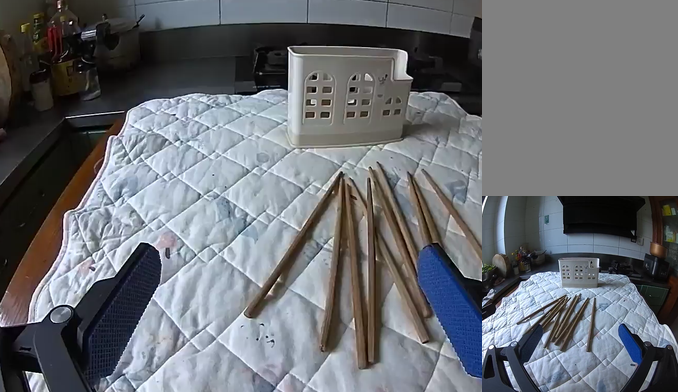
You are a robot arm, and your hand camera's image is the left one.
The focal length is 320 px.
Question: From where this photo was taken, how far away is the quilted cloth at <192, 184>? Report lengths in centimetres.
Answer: 41.4

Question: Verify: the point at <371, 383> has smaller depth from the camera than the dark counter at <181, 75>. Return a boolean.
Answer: True

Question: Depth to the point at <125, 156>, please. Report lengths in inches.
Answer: 18.8

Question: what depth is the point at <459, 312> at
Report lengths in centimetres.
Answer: 7.2

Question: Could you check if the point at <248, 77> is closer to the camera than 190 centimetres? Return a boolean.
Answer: True

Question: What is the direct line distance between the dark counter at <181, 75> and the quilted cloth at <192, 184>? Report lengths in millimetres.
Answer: 635

